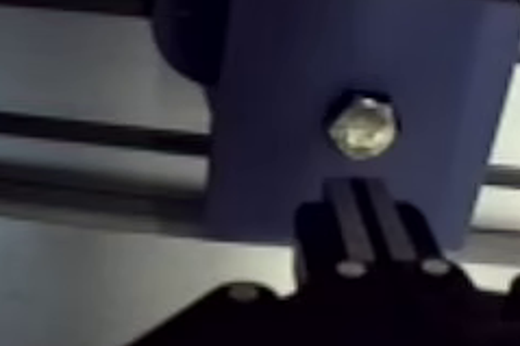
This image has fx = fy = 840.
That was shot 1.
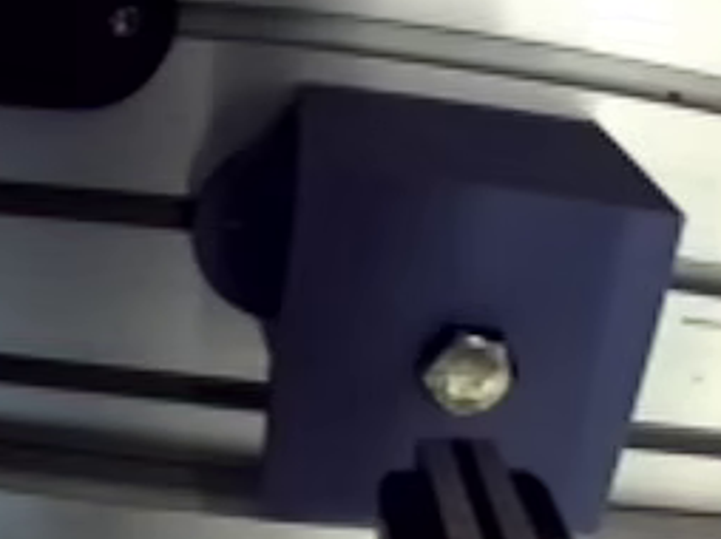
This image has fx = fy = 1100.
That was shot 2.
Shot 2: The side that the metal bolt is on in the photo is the right.
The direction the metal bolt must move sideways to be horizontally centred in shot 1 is left.
